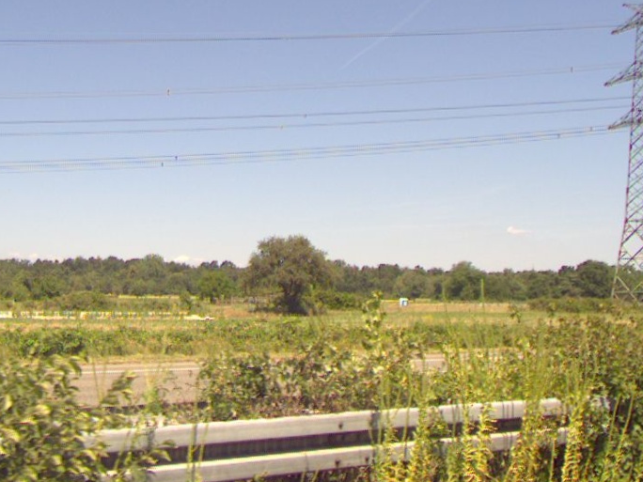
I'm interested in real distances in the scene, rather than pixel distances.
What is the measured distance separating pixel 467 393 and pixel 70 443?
2530 millimetres

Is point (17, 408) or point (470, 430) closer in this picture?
point (17, 408)

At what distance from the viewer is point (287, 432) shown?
5022 mm

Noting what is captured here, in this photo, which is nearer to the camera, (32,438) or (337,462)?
(32,438)

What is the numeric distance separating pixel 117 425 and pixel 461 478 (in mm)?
2136

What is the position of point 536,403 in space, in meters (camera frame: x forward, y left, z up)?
(6.18, -1.30, -0.99)

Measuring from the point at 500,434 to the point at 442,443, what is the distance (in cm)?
61

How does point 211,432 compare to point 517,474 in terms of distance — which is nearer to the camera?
point 211,432

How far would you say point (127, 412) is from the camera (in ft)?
13.7

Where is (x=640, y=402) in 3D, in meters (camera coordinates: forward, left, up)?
(6.63, -2.04, -1.03)

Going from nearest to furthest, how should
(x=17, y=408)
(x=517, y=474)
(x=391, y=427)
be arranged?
(x=17, y=408) → (x=391, y=427) → (x=517, y=474)

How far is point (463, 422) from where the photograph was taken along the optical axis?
5.40m

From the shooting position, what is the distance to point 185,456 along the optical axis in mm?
4141

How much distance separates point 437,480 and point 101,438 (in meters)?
2.59

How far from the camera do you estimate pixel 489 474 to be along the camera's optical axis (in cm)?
599

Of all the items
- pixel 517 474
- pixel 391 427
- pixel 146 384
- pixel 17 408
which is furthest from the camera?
pixel 517 474

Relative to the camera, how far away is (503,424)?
616 cm

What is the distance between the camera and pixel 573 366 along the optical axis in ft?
22.6

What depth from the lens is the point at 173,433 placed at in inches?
172

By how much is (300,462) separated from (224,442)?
480 millimetres

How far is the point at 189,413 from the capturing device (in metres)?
4.74

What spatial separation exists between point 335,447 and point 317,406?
248mm

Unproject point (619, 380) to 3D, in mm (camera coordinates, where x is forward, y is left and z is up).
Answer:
(6388, -1841, -859)
